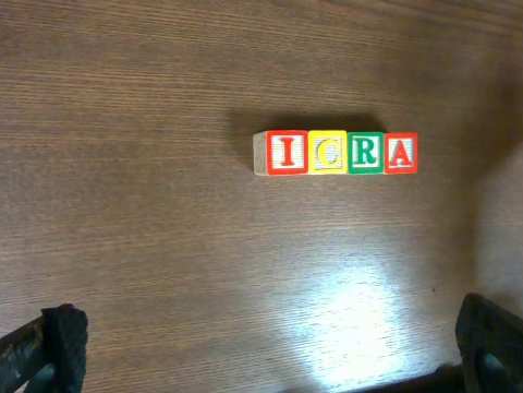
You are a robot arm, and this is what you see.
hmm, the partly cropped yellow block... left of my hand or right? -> Right
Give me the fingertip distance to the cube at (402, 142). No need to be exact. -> 22 centimeters
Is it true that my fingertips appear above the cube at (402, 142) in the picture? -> No
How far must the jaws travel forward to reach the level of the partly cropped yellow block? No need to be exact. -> 17 centimeters
